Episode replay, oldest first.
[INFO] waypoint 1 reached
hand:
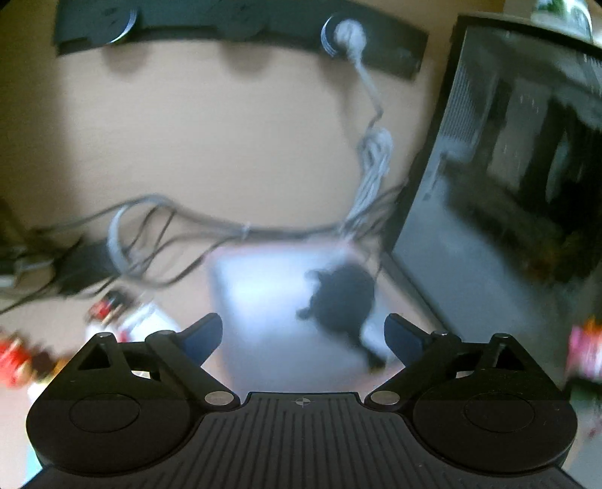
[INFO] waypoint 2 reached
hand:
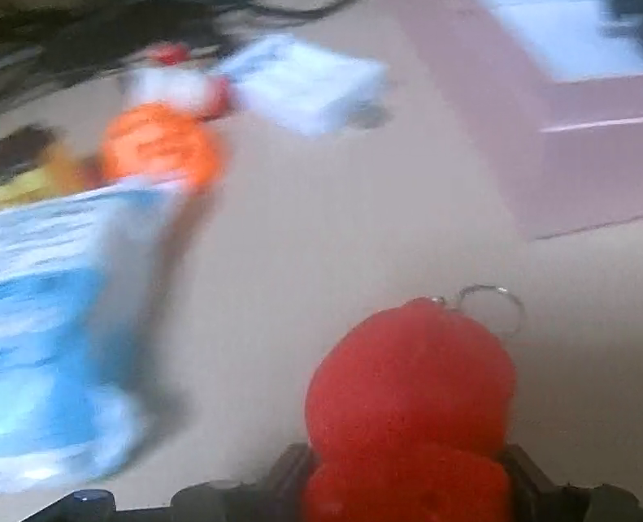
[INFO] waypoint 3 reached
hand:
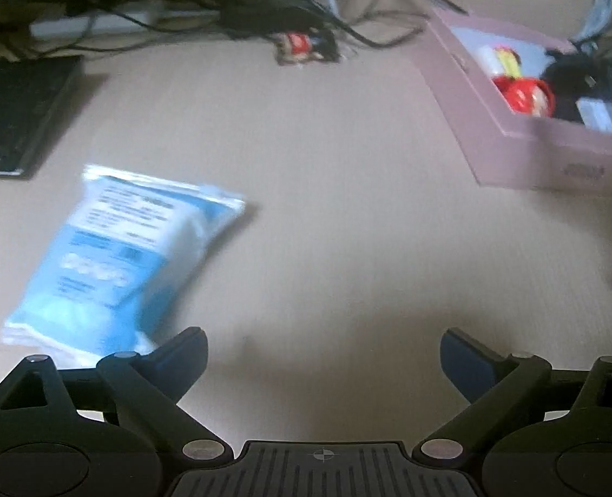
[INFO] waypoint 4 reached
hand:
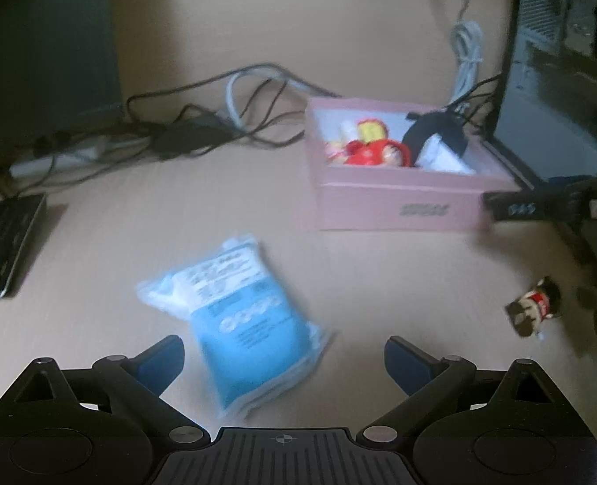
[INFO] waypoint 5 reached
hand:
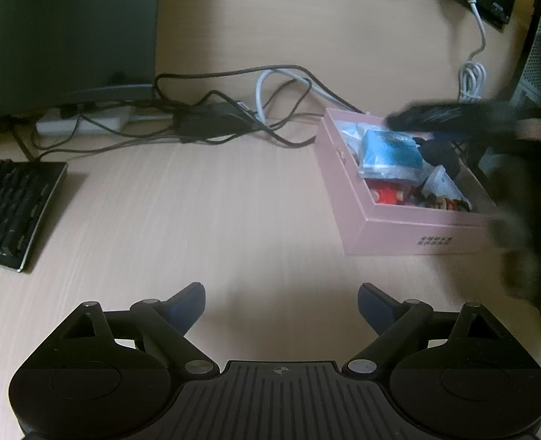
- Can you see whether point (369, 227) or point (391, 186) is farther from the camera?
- point (391, 186)
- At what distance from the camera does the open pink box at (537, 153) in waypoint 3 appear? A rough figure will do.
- 254 millimeters
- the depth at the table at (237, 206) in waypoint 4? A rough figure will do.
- 325 millimeters
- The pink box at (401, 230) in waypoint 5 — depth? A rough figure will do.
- 237 millimeters
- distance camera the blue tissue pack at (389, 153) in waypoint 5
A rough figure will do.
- 268 millimeters
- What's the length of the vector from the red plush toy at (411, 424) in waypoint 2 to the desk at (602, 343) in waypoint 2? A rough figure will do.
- 92 millimeters
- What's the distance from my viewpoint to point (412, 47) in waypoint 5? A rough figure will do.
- 332 millimeters
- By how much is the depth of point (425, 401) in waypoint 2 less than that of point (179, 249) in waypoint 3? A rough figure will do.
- 73 millimeters
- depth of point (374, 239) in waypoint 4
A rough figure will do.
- 293 millimeters
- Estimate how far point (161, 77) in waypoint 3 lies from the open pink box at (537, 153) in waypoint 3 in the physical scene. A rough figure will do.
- 322 millimeters
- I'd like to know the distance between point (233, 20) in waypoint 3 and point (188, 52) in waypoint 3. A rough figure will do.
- 57 millimeters
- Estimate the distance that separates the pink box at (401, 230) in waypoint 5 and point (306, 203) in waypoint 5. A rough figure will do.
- 107 millimeters
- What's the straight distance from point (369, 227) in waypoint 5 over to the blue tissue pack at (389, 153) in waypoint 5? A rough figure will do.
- 92 millimeters
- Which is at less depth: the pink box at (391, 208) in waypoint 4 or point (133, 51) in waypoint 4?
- the pink box at (391, 208) in waypoint 4
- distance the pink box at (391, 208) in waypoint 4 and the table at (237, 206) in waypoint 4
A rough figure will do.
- 148 millimeters
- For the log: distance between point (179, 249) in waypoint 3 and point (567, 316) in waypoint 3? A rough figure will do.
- 233 millimeters
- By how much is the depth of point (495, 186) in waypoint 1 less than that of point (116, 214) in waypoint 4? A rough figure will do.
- 51 millimeters
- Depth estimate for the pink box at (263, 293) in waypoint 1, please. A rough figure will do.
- 353 millimeters
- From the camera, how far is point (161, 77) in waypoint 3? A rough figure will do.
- 334 millimeters
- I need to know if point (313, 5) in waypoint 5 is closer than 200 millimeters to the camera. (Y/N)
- N
